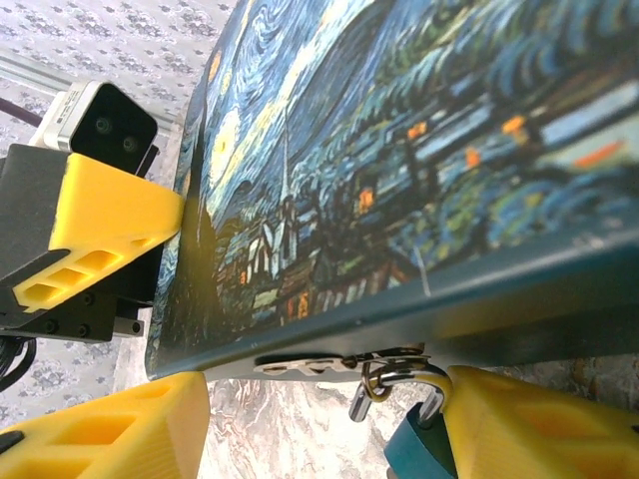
Find out if the point at 92,171 is farther than 6.6 cm from the camera
Answer yes or no.
Yes.
What's nearer the camera in this picture, the point at 588,275 or the point at 267,448?
The point at 588,275.
For this image, determine the depth of the point at 60,363.
~68.1 cm.
How far is the point at 267,448 located from the point at 301,414?
~3.6 cm.
